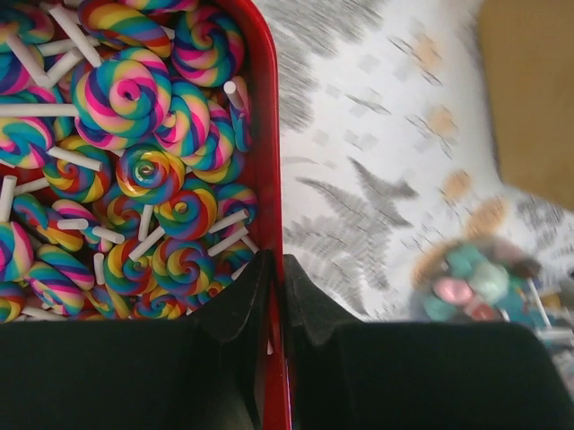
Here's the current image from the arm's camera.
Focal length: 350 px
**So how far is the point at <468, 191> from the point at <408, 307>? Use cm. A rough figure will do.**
It comes to 9 cm.

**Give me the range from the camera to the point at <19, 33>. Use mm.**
Roughly 109 mm.

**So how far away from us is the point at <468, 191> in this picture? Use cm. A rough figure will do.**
21 cm, roughly.

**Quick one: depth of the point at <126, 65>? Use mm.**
Looks like 115 mm.

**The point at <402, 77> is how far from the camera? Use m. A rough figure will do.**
That's 0.16 m.

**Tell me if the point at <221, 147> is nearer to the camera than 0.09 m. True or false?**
false

